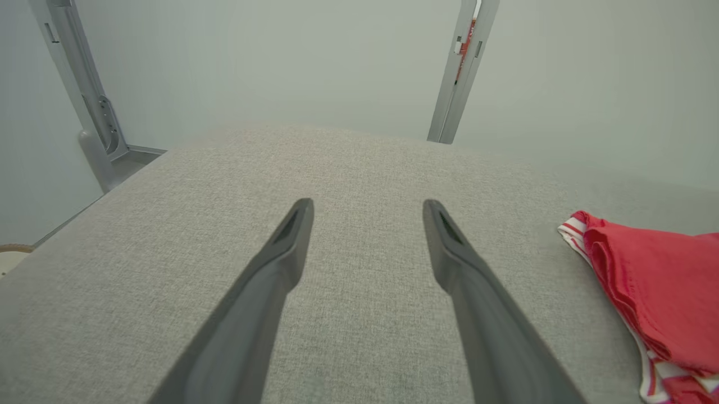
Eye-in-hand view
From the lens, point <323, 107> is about 29.8 in away.
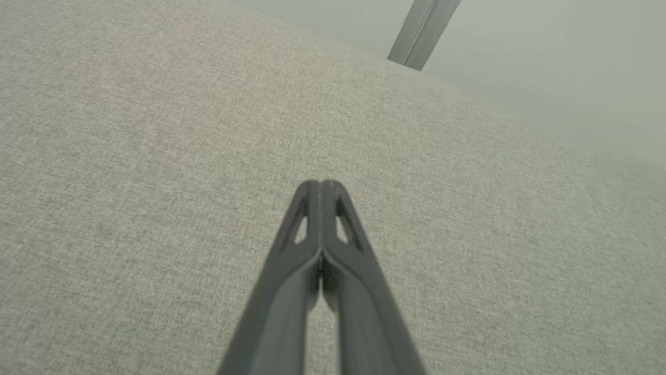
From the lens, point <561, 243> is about 11.2 in away.
